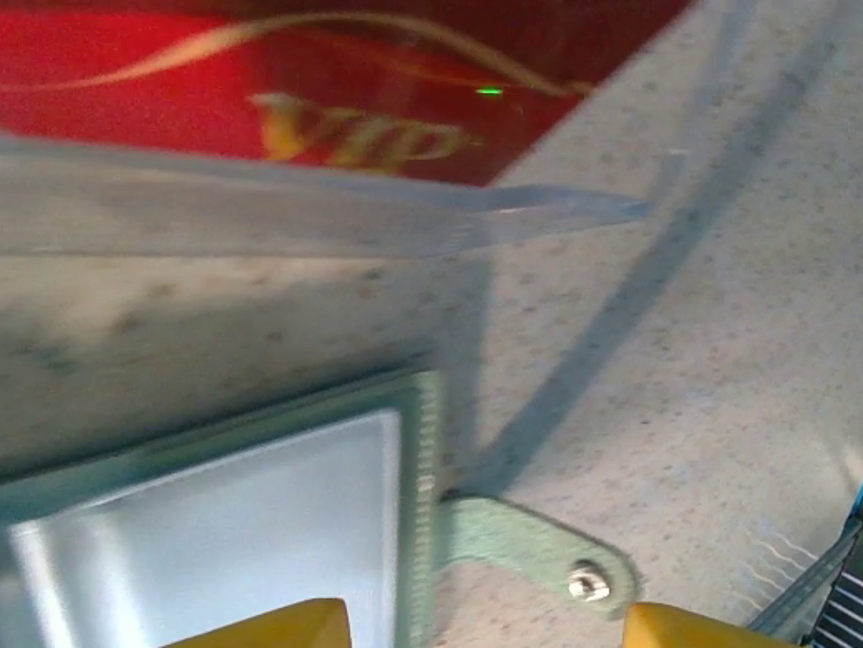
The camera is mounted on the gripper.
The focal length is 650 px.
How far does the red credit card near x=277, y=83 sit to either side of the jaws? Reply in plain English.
For the fingers to line up with the red credit card near x=277, y=83, the hand should shift 2.2 cm to the left.
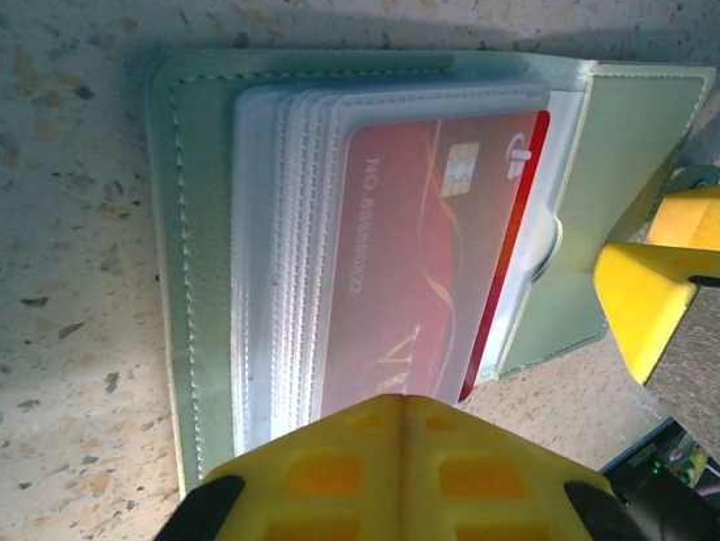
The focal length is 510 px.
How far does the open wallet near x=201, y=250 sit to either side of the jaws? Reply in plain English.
For the fingers to line up with the open wallet near x=201, y=250, the hand should shift 3.4 cm to the left.
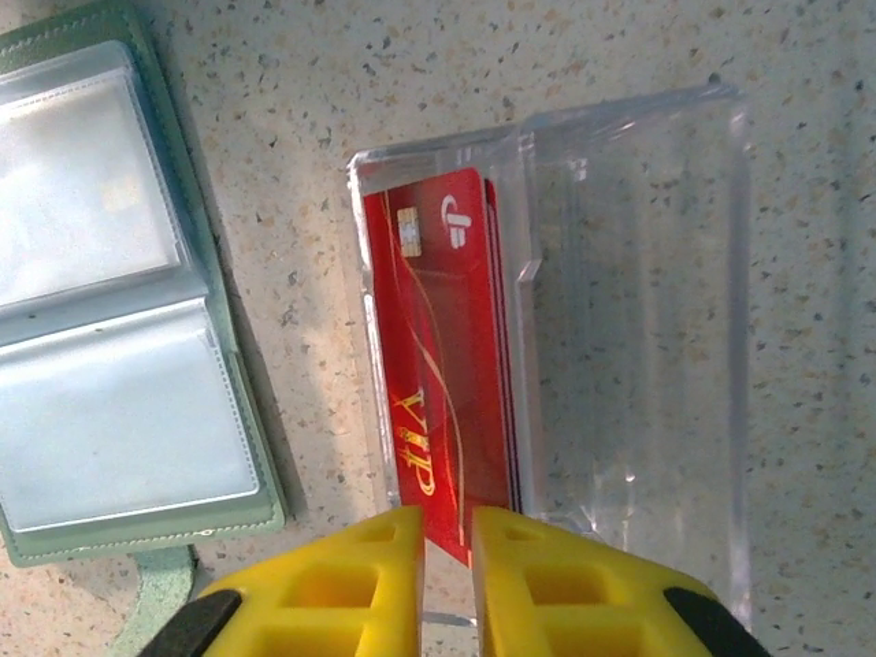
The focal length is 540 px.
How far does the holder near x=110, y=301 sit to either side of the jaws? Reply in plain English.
For the fingers to line up with the holder near x=110, y=301, the hand should shift 9.9 cm to the left.
